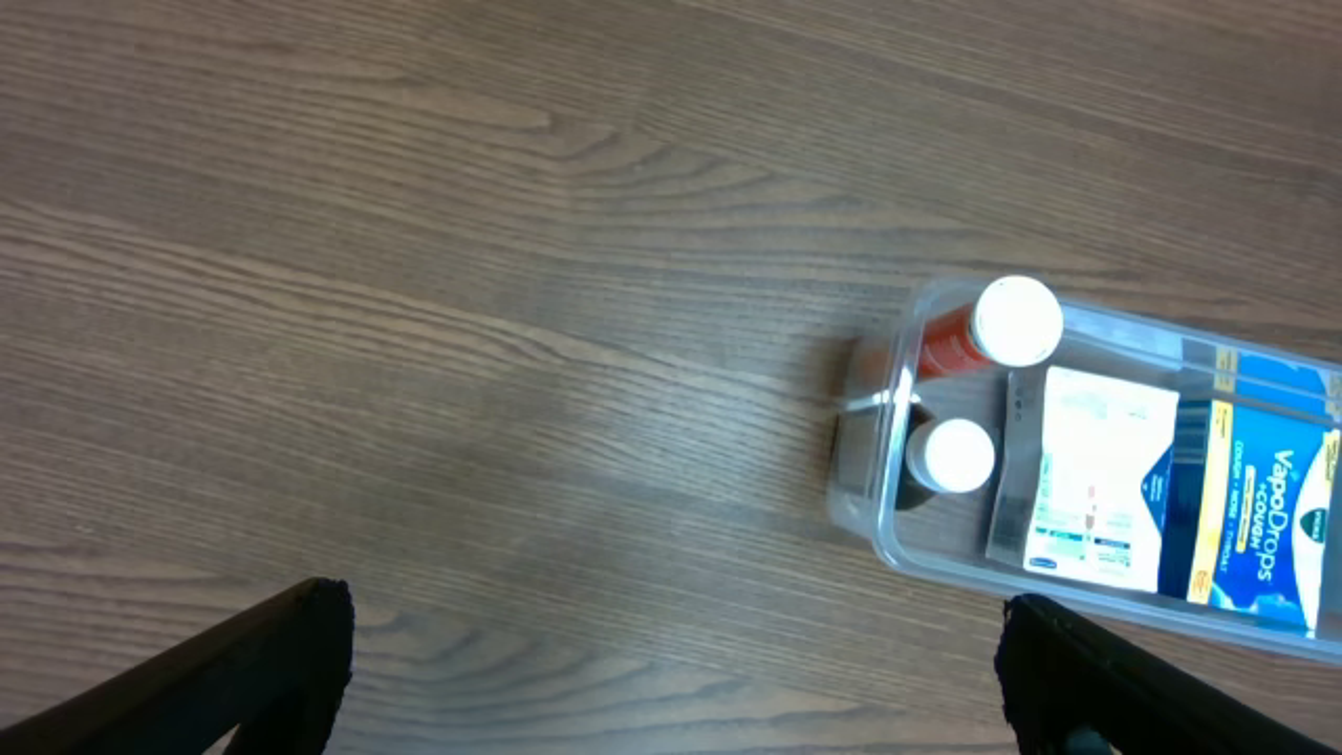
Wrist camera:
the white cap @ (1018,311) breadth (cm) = 3.4
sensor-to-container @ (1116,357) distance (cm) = 34.8
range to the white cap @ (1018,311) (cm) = 25.5
